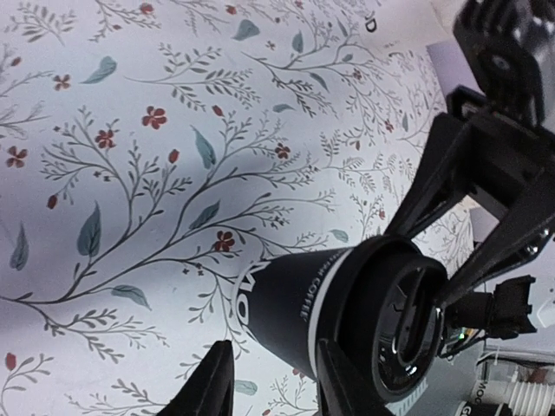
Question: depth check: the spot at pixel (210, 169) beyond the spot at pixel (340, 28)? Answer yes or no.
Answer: No

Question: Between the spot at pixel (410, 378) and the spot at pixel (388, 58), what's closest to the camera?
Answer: spot at pixel (410, 378)

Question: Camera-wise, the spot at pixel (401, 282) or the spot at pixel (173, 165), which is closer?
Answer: spot at pixel (401, 282)

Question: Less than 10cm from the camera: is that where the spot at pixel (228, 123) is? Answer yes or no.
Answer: No

